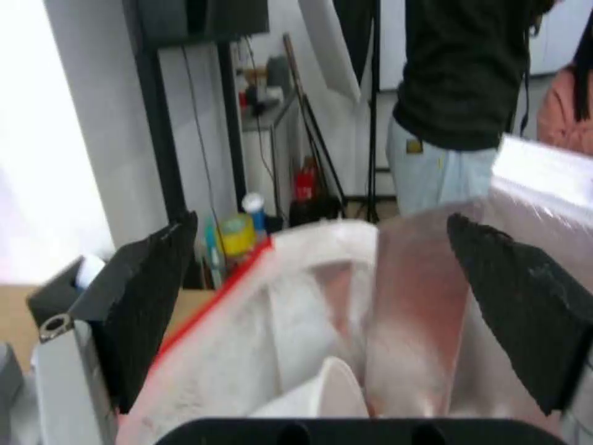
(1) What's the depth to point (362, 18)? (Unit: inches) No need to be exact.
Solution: 58in
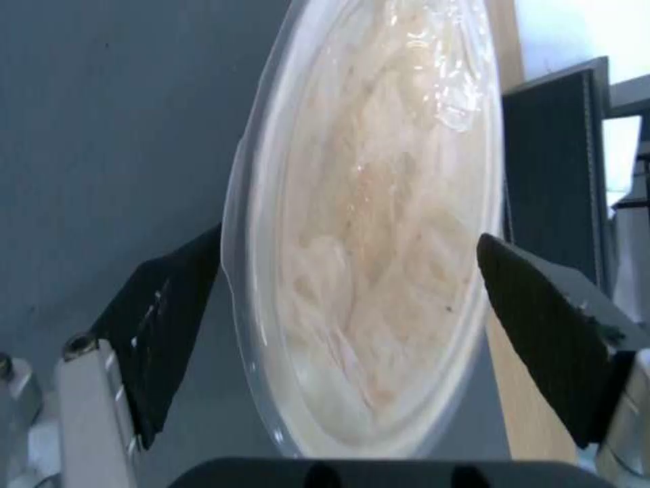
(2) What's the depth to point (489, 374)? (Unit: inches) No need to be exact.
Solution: 13in
